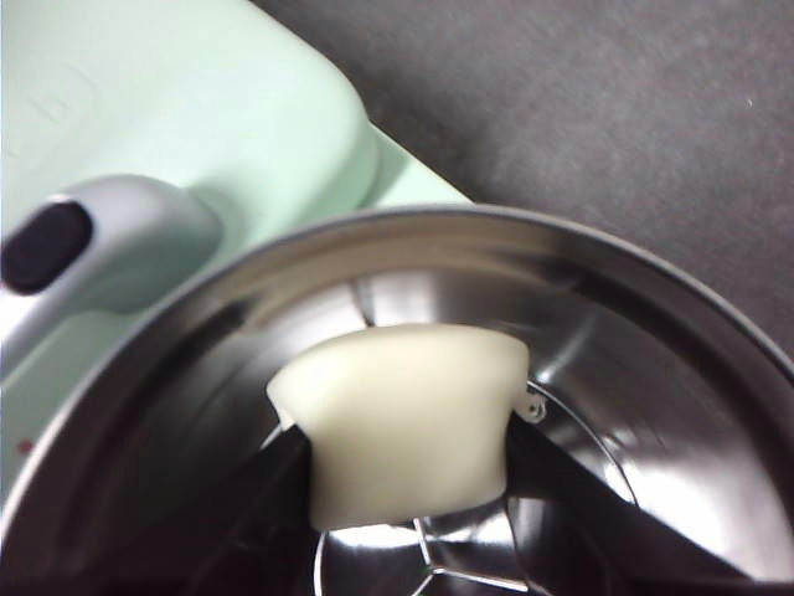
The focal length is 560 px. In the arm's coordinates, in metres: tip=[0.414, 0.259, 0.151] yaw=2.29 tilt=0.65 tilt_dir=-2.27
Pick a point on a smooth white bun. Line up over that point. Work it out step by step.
Smooth white bun: pixel (403, 424)
Where the gripper would land: (411, 430)
Offset right in the picture ≈ 0.001 m
Offset up in the picture ≈ 0.001 m
Picture right, in the arm's axes = (cos(yaw), sin(yaw)) = (cos(2.29), sin(2.29)) = (-0.659, 0.752)
Picture up, in the arm's axes = (-sin(yaw), cos(yaw)) = (-0.752, -0.659)
Move = offset right · picture right + offset up · picture up = 0.001 · (-0.659, 0.752) + 0.001 · (-0.752, -0.659) = (-0.001, 0.000) m
Target = tip + move = (0.414, 0.259) + (-0.001, 0.000) = (0.413, 0.259) m
Distance to move = √((-0.001)² + 0.000²) = 0.001 m
Lined up before the move (within 0.02 m)? 0.001 < 0.02, so yes
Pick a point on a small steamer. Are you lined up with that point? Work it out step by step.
Small steamer: pixel (645, 371)
Where the gripper would land: (411, 430)
Offset right in the picture ≈ 0.046 m
Offset up in the picture ≈ 0.012 m
Picture right, in the arm's axes = (cos(yaw), sin(yaw)) = (cos(2.29), sin(2.29)) = (-0.659, 0.752)
Picture up, in the arm's axes = (-sin(yaw), cos(yaw)) = (-0.752, -0.659)
Move = offset right · picture right + offset up · picture up = 0.046 · (-0.659, 0.752) + 0.012 · (-0.752, -0.659) = (-0.039, 0.027) m
Target = tip + move = (0.414, 0.259) + (-0.039, 0.027) = (0.375, 0.286) m
Distance to move = √((-0.039)² + 0.027²) = 0.047 m
Lined up (within 0.02 m)? 0.047 ≥ 0.02, so no
